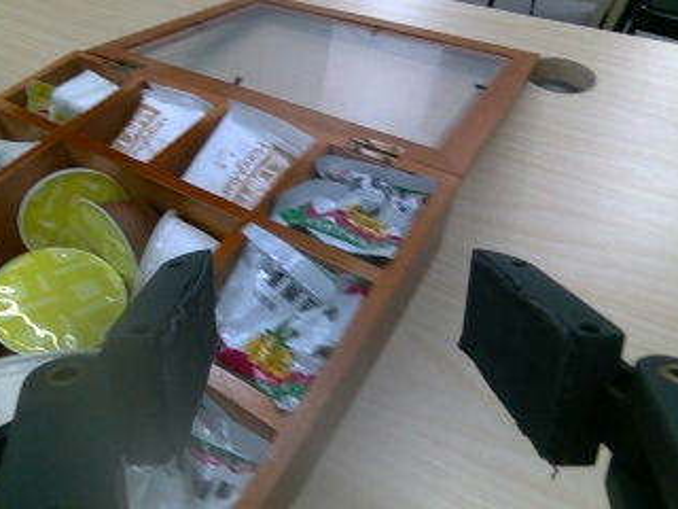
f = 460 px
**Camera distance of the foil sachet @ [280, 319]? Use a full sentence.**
The distance between the lens and the foil sachet @ [280, 319] is 17.6 cm.

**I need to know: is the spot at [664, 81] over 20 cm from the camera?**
Yes

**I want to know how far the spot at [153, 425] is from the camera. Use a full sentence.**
Relative to the camera, the spot at [153, 425] sits at a depth of 6.8 cm.

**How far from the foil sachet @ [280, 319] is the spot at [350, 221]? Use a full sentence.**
In the real scene, the spot at [350, 221] and the foil sachet @ [280, 319] are separated by 5.3 cm, point to point.

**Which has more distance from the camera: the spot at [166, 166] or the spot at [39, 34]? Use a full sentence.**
Comparing how far the spot at [39, 34] and the spot at [166, 166] are from the camera, the farther is the spot at [39, 34].

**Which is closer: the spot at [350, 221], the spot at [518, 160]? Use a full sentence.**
For the spot at [350, 221] versus the spot at [518, 160], closer to the camera is the spot at [350, 221].

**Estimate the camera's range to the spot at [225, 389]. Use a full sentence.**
As far as I can tell, the spot at [225, 389] is 14.9 cm from the camera.

